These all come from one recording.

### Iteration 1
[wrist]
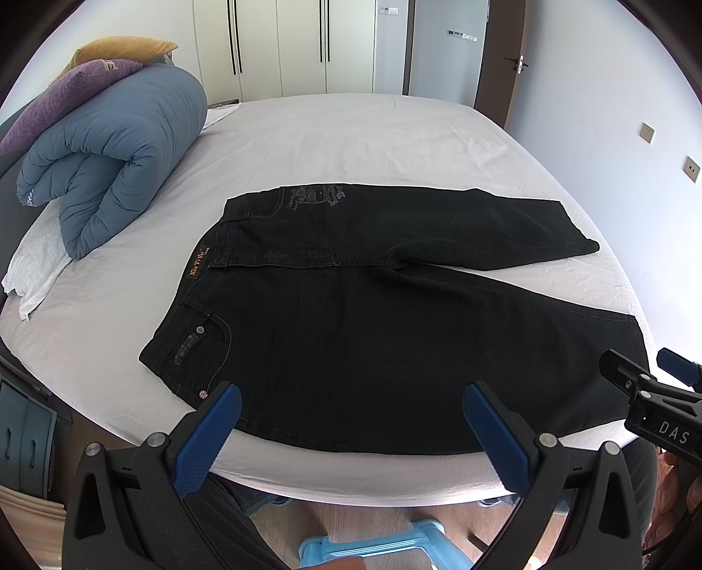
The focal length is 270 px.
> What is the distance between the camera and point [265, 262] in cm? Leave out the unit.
36.9

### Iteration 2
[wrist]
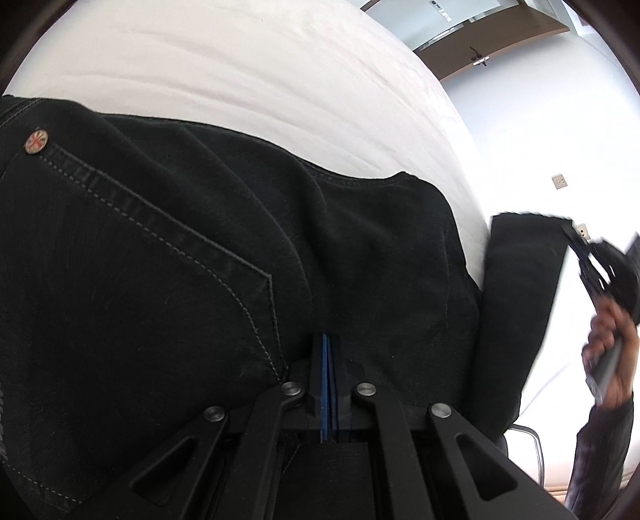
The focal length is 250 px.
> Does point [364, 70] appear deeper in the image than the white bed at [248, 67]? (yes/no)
yes

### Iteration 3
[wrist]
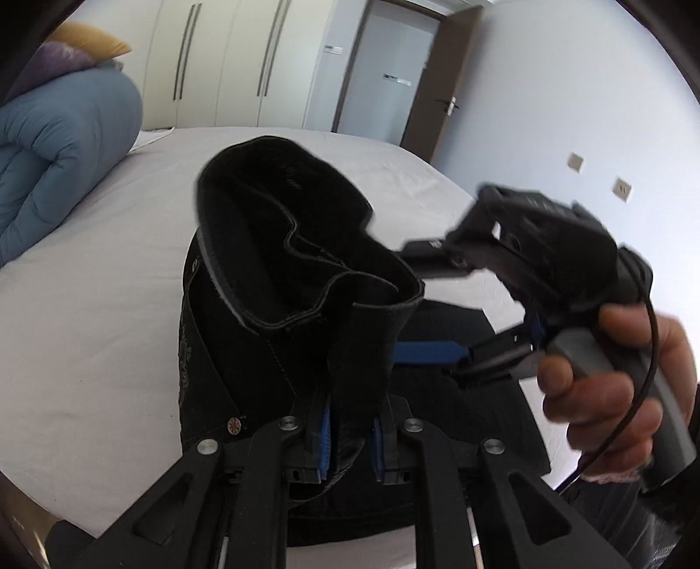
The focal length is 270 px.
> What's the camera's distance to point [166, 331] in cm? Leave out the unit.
23.6
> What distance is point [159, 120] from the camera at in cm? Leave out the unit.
183.2
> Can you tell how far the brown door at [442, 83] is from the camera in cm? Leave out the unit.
195.5
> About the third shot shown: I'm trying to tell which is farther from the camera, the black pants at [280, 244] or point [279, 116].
point [279, 116]

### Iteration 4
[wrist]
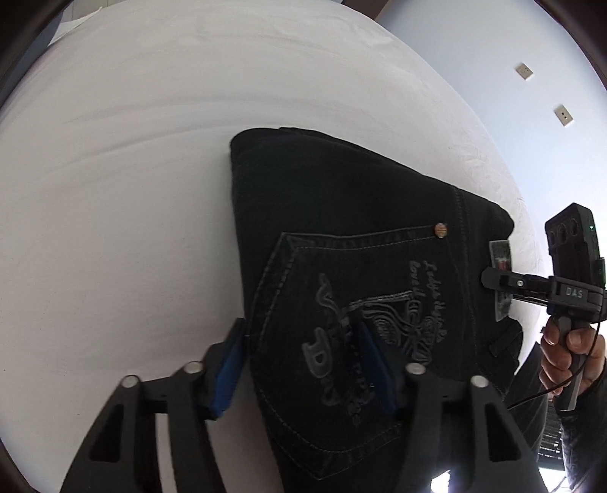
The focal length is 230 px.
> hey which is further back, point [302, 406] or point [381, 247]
point [381, 247]
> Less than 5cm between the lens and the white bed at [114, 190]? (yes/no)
no

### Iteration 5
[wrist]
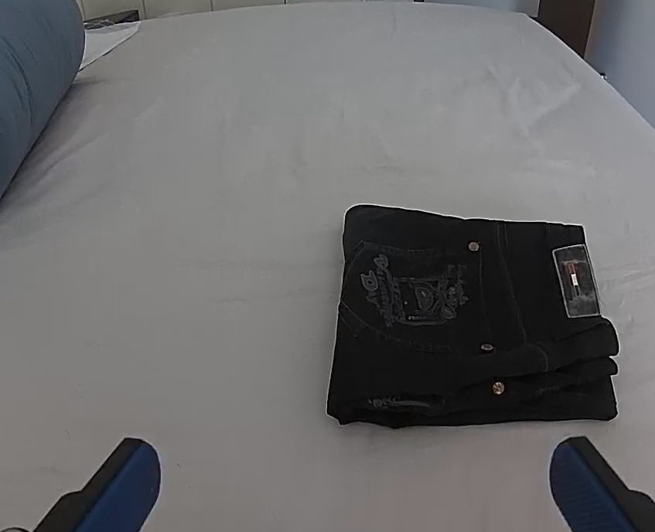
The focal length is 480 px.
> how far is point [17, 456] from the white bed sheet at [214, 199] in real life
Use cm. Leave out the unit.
39.9
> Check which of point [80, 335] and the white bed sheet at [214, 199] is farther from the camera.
white bed sheet at [214, 199]
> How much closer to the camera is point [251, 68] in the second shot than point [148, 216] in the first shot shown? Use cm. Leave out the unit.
27.0
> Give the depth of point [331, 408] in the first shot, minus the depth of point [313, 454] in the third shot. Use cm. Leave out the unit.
18.6
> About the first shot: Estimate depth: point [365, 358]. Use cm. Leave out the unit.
28.9
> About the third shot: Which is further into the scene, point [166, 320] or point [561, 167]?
point [561, 167]
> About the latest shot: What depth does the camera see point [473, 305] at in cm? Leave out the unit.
40.8
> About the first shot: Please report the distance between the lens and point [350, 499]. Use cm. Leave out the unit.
21.9
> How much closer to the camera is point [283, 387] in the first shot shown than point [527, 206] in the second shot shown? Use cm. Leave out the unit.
94.0
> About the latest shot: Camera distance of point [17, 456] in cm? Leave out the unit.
34.8
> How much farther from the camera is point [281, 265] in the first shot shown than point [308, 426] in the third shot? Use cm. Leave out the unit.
28.7
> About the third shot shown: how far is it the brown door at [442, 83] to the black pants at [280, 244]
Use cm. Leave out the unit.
297.2
